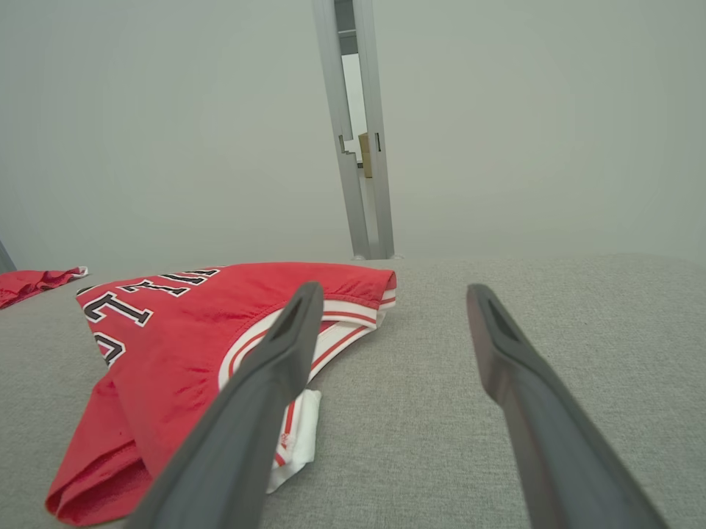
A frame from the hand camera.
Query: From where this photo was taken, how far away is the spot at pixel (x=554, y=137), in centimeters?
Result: The z-distance from the camera to the spot at pixel (x=554, y=137) is 64.1 centimeters.
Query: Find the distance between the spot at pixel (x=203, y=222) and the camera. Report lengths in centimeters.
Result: From where the picture was taken, the spot at pixel (x=203, y=222) is about 87.8 centimeters away.
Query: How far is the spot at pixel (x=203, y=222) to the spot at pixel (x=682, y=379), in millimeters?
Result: The direct distance between the spot at pixel (x=203, y=222) and the spot at pixel (x=682, y=379) works out to 889 millimeters.
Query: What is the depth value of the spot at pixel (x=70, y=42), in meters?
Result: From the viewpoint of this photo, the spot at pixel (x=70, y=42) is 0.742 meters away.
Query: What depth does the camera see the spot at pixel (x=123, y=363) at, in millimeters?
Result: The range from the camera to the spot at pixel (x=123, y=363) is 269 millimeters.
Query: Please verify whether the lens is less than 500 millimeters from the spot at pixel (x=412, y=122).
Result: no
